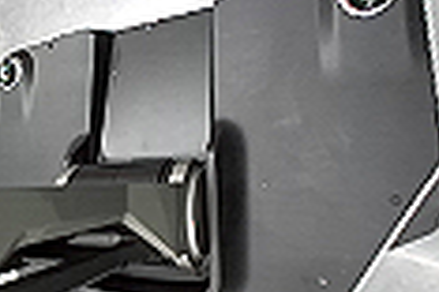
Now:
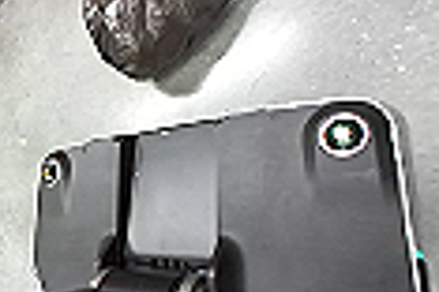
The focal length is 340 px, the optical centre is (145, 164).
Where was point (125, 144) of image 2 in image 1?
[101, 36]
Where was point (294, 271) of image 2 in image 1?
[305, 150]
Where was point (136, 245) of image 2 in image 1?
[112, 150]
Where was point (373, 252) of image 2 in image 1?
[397, 120]
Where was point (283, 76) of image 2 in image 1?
out of view
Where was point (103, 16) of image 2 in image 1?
out of view
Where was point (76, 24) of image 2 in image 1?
out of view
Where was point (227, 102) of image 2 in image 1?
hidden
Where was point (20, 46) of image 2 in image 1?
out of view
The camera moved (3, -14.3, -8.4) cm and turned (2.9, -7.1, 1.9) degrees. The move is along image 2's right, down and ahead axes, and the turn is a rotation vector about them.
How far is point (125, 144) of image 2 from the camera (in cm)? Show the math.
In image 1: (101, 36)
Lens distortion: small
With the camera's turn undone = (101, 36) rotated by (-2.9, 7.1, -1.9) degrees = (140, 57)
Shift in y = 57 - 144 = -87 px
Pixels from centre = 57 - 164 = -107 px
Depth = (focal length · move down - pixels from centre · move ahead) / shift = (340 · (-14.3) - (-107) · (-8.4)) / (-87) = (-4862 - 898.8) / (-87) = -5760.8 / (-87) = 66.2 cm
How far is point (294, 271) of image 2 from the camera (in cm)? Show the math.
In image 1: (305, 150)
Lens distortion: small
With the camera's turn undone = (305, 150) rotated by (-2.9, 7.1, -1.9) degrees = (359, 160)
Shift in y = 160 - 271 = -111 px
Pixels from centre = 160 - 164 = -4 px
Depth = (focal length · move down - pixels from centre · move ahead) / shift = (340 · (-14.3) - (-4) · (-8.4)) / (-111) = (-4862 - 33.6) / (-111) = -4895.6 / (-111) = 44.1 cm
